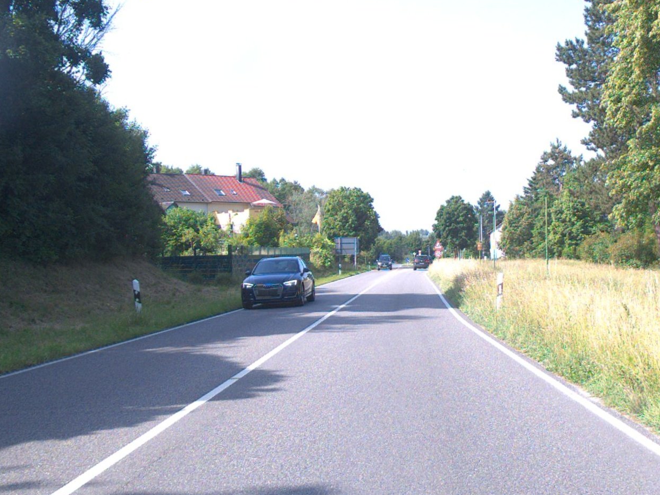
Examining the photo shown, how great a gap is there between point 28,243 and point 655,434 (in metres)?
21.7

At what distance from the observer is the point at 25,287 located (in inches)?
906

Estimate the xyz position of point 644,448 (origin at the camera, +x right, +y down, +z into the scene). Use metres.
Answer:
(2.48, 1.51, 6.61)

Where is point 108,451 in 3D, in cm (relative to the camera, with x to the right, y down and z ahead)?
(-172, 152, 685)

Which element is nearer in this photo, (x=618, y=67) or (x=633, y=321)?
(x=633, y=321)

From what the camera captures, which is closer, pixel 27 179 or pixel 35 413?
pixel 35 413

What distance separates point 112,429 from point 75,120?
19.9m

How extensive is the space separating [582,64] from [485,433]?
1972 inches

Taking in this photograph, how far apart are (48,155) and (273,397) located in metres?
17.6

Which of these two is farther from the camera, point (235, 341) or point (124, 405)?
point (235, 341)

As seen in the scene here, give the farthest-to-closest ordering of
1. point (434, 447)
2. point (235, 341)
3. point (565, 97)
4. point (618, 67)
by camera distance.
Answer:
point (565, 97) > point (618, 67) > point (235, 341) > point (434, 447)

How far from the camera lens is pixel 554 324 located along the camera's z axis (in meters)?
12.1

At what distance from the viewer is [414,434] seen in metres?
7.18

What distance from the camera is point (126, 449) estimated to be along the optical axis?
7.14 m

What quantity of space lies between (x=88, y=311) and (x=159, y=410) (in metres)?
15.7

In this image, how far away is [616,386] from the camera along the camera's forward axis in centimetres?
881

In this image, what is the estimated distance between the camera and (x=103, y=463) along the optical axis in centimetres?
631

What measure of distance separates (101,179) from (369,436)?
22544 mm

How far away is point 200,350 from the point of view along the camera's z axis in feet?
46.3

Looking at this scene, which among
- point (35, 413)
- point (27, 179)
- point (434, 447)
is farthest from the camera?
point (27, 179)

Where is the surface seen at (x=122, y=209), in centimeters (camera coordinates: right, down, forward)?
(-722, -125, 3067)

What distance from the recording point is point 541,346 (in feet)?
40.8

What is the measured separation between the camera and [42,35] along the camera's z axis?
843 inches
